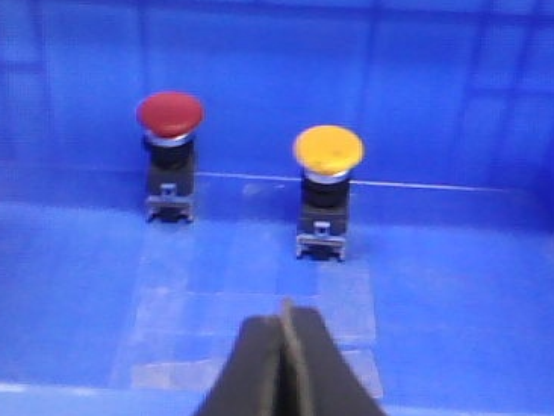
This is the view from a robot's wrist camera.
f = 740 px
Question: For the log: distance between the red button near (168,114) and the yellow button near (329,149)? I need it in inches. Roughly is fine.
Answer: 4 inches.

Question: For the log: distance between the surface at (350,64) and the surface at (124,226)?
Options: 6 inches | 4 inches | 2 inches
Answer: 6 inches

Question: For the log: distance between the surface at (241,357) and the surface at (108,283)?
Options: 13 inches | 21 inches
Answer: 13 inches

Question: For the log: distance between the surface at (192,59) and the surface at (206,156)? I need it in inches. Roughly is fine.
Answer: 3 inches.

Question: distance camera the surface at (350,64)
Options: 17 inches | 35 inches
Answer: 17 inches

Question: please estimate depth for the yellow button near (329,149)
Options: 15 inches | 29 inches
Answer: 15 inches

